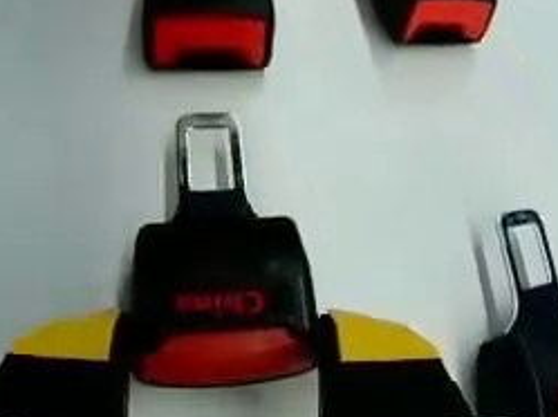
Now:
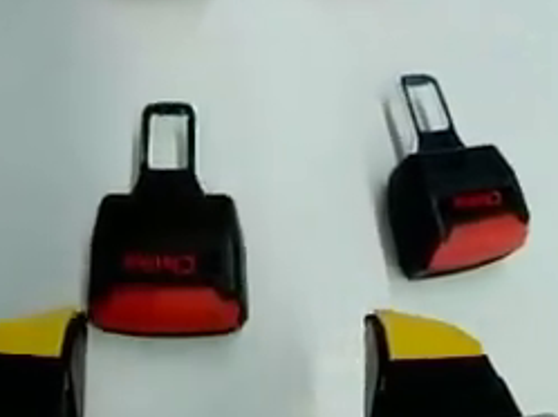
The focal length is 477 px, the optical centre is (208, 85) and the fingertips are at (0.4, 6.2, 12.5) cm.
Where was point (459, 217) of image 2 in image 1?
out of view
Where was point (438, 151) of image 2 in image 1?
[541, 318]
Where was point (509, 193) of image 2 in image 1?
out of view
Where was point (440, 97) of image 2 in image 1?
[543, 240]
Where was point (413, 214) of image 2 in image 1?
[509, 405]
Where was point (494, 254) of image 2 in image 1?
out of view
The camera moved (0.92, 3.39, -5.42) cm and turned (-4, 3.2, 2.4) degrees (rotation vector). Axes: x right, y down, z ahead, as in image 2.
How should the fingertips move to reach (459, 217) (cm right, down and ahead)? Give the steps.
In image 1: out of view, so can't triangulate
Depth by eye ≈ 14.4 cm
Right of the camera ≈ 8.6 cm
Down from the camera ≈ 4.6 cm
From the fingertips = (right, down, depth) − fingertips = (8.6, 4.6, 14.4) − (0.4, 6.2, 12.5) = (8.2, -1.6, 1.9) cm
Between the fingers? no
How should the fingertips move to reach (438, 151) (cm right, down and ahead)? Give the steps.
In image 1: (541, 318)
Lens distortion: too large to triangulate
Depth by eye ≈ 16.7 cm
Right of the camera ≈ 8.8 cm
Down from the camera ≈ 2.5 cm
From the fingertips = (right, down, depth) − fingertips = (8.8, 2.5, 16.7) − (0.4, 6.2, 12.5) = (8.4, -3.7, 4.2) cm
Between the fingers? no
